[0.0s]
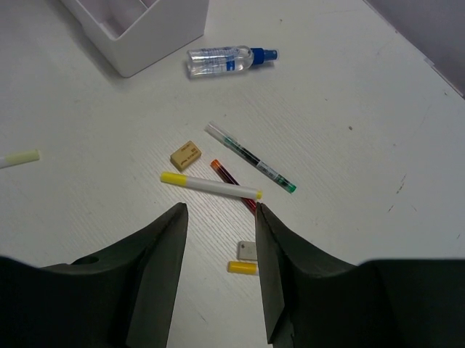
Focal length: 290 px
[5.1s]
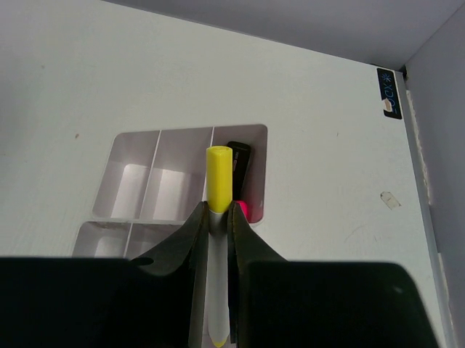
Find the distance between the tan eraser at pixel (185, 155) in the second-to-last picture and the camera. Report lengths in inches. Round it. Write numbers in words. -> fourteen inches
